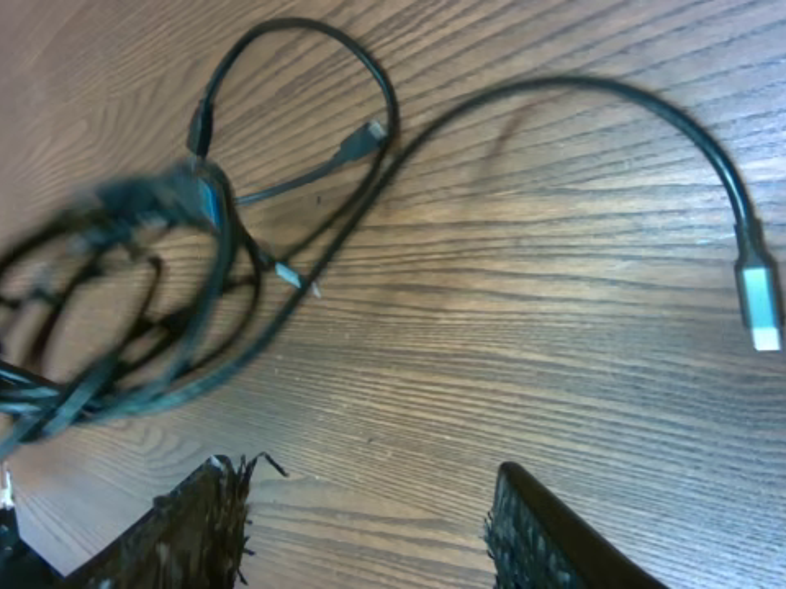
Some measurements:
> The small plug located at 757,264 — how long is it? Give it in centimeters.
4.1
